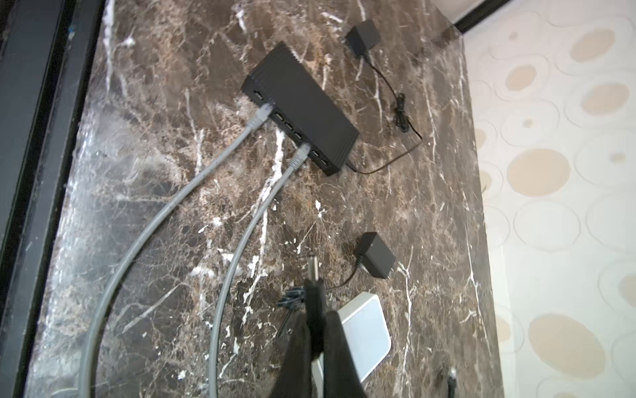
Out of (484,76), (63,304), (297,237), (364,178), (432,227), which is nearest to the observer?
(63,304)

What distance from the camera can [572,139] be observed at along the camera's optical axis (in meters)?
0.466

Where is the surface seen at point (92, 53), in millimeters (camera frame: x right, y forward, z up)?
(-183, 180, 108)

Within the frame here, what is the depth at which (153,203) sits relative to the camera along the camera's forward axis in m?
0.187

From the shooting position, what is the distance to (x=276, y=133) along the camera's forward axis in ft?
0.855

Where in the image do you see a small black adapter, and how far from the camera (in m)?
(376,255), 0.291 m

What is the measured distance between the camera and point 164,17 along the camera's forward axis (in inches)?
8.36

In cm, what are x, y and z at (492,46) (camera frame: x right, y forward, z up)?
(47.2, 60.5, 38.2)

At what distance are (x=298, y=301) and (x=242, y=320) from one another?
60 mm

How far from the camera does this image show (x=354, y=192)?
1.037ft

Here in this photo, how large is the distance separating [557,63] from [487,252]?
42.7cm

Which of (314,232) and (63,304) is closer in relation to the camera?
(63,304)

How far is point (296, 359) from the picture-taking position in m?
0.069

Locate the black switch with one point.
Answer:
[303,103]

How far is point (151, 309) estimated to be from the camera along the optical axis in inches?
6.98

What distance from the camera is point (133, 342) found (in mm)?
169

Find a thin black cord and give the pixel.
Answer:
(385, 165)

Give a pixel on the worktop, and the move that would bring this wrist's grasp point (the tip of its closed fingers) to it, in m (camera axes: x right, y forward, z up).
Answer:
[395,193], offset (0.127, 0.271, 0.056)

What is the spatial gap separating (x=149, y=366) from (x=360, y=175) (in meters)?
0.290

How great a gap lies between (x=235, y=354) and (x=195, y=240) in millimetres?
104

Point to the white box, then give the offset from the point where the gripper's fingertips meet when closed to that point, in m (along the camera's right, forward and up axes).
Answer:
(365,335), offset (0.056, 0.169, -0.102)

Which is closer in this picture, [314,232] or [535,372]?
[314,232]
